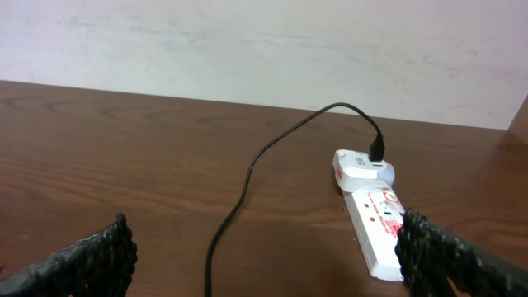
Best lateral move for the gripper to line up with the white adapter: right.
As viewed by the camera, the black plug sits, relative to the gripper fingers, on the right.
